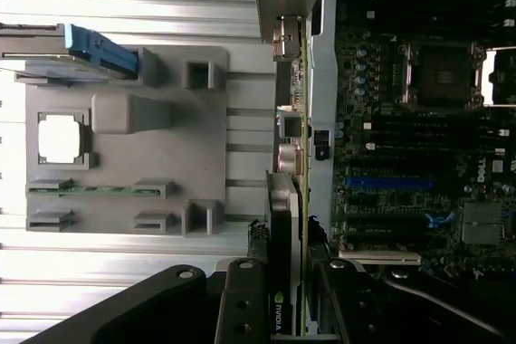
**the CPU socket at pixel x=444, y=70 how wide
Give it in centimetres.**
8.3 centimetres

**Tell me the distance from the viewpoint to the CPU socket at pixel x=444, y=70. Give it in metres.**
0.379 metres

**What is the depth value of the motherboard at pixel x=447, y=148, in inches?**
15.0 inches

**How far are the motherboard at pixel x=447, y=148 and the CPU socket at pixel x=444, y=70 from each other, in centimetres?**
8.5 centimetres

